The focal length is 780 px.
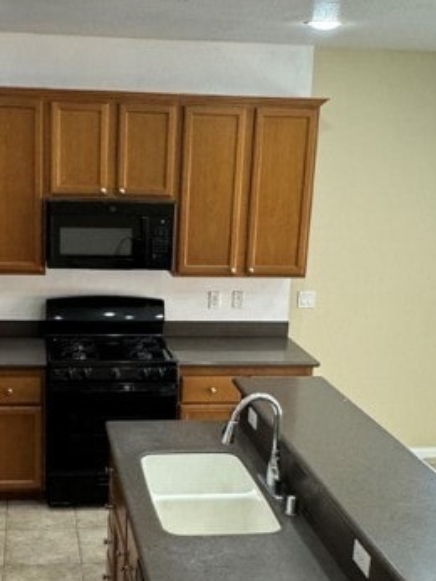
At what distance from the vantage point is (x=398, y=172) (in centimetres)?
525

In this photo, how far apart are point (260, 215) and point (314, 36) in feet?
3.29

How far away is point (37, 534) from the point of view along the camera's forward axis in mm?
4078

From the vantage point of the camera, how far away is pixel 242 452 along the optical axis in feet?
10.2

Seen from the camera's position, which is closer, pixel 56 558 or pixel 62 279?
pixel 56 558

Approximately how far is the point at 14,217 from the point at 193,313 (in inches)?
50.9

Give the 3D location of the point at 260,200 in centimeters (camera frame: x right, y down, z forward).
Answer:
(24, -51, 466)

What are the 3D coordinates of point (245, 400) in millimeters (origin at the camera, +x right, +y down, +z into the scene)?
(94, 390, 2741)

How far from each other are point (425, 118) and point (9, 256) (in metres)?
2.76

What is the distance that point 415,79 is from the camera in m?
5.16

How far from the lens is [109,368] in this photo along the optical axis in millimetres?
4301

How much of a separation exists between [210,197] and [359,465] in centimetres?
238

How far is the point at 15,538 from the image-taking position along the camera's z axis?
402 cm

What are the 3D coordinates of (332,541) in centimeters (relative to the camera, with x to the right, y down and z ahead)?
(35, 77, 238)

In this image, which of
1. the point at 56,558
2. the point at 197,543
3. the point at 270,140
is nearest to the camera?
the point at 197,543

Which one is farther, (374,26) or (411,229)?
(411,229)

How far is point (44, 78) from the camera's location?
4607mm

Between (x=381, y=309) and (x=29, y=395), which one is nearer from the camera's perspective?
(x=29, y=395)

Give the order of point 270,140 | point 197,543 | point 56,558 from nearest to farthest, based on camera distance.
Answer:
point 197,543 < point 56,558 < point 270,140

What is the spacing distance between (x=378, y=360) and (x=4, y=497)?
2671mm

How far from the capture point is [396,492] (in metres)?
2.40

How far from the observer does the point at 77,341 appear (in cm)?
455

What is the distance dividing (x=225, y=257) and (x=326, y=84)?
128cm
